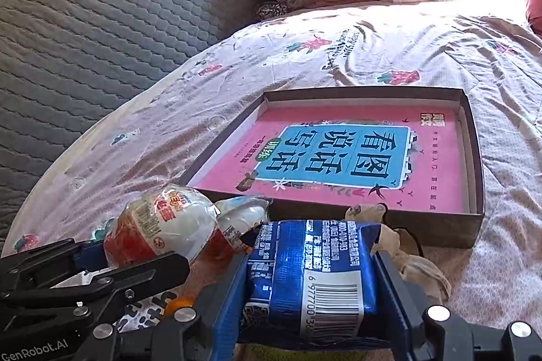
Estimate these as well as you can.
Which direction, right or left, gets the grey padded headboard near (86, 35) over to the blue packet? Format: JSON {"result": "right"}
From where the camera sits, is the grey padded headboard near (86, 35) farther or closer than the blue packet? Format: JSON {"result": "farther"}
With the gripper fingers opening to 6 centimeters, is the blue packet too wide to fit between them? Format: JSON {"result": false}
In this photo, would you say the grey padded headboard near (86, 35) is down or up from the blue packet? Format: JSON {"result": "up"}
